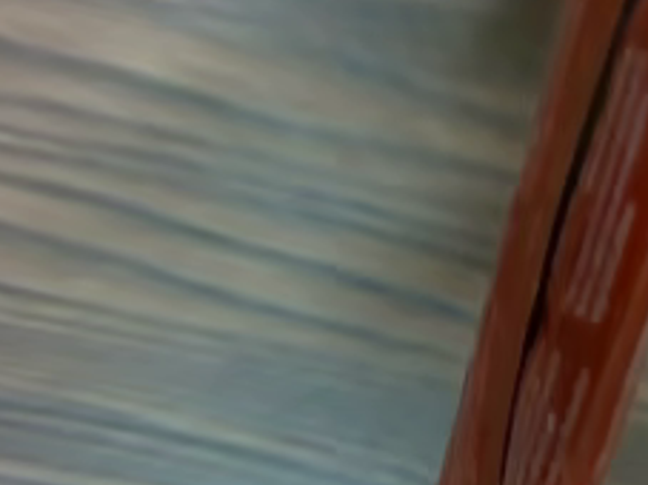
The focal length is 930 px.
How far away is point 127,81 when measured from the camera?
16.4 centimetres

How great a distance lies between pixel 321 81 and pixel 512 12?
0.109 feet

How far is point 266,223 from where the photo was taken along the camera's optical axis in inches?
6.49

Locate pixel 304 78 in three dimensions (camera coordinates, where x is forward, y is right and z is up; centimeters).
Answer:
(15.9, -0.2, 2.7)

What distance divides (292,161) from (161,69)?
0.025 meters

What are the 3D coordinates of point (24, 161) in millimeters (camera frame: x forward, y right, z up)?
(170, -49, 13)

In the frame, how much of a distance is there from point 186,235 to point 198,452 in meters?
0.041

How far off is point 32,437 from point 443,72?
0.100m

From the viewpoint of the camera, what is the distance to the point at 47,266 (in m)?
0.173

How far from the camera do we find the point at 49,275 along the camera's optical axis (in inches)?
6.82

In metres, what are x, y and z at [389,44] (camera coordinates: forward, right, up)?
(0.155, 0.011, 0.032)

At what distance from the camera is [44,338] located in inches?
6.93

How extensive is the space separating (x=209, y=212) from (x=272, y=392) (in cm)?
3.4

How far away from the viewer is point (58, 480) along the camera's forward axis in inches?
7.14

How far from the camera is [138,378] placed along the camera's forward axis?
17.5cm

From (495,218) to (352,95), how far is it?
0.031 m

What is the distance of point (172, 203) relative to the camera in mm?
167

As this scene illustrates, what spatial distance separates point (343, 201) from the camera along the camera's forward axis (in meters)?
0.162
